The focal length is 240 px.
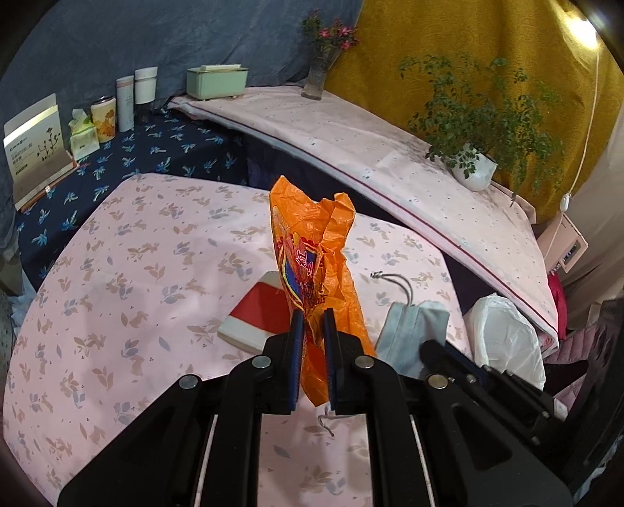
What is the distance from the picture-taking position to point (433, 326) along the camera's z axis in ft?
0.509

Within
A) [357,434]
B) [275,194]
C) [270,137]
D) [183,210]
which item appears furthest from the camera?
[270,137]

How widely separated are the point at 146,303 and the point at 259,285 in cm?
14.7

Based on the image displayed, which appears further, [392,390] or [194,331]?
[194,331]

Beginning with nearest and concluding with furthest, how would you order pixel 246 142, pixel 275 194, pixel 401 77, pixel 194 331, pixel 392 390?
pixel 392 390
pixel 275 194
pixel 194 331
pixel 246 142
pixel 401 77

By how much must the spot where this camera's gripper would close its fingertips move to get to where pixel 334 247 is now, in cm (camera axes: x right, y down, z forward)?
(1.6, -3.9, 4.0)

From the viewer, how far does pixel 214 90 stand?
24.06 inches

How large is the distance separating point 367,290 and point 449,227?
0.256m

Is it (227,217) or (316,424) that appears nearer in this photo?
(316,424)

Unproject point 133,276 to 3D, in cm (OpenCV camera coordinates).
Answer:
(-23.6, 3.1, 25.1)

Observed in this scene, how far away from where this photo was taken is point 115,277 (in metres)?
0.241

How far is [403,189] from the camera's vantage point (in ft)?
1.555

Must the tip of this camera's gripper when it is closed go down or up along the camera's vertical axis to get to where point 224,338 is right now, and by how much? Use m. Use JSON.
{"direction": "down", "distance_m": 0.055}

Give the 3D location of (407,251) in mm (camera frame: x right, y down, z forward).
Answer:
(173, -3, 415)

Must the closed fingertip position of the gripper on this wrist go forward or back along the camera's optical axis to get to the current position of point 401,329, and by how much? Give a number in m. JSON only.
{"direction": "forward", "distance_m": 0.034}

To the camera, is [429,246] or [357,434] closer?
[357,434]

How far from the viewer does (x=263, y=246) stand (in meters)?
0.335

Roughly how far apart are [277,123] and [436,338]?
0.598m

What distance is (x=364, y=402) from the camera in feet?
0.218

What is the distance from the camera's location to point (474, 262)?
0.423m

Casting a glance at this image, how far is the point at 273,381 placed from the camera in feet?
0.244

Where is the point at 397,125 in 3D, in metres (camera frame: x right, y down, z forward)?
(0.399, -0.599, 0.960)

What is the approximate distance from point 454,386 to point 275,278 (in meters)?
0.218

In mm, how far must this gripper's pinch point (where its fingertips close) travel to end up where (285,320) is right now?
114

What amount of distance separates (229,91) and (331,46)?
495 millimetres

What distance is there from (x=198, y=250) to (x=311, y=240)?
0.673 feet

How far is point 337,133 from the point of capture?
0.645 m
